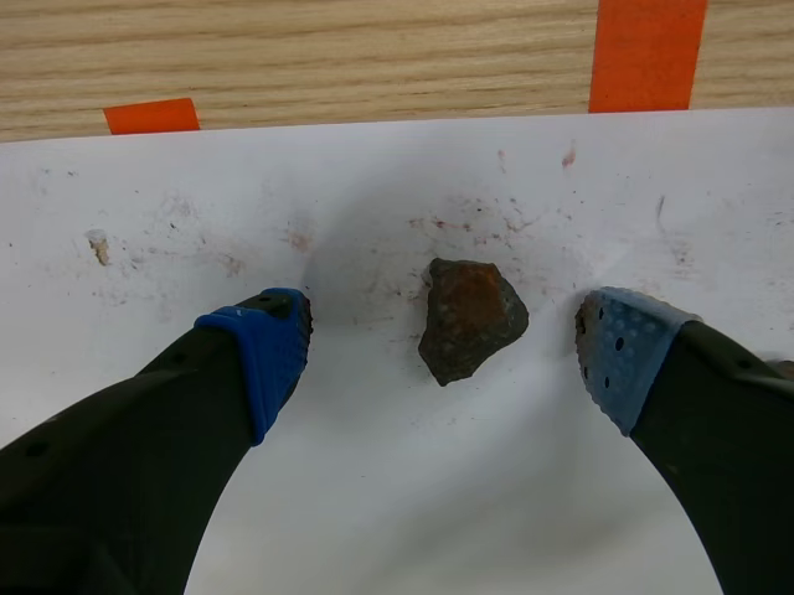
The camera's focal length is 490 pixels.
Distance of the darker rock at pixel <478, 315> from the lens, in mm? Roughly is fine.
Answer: 108 millimetres
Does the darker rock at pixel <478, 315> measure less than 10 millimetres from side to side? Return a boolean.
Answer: false
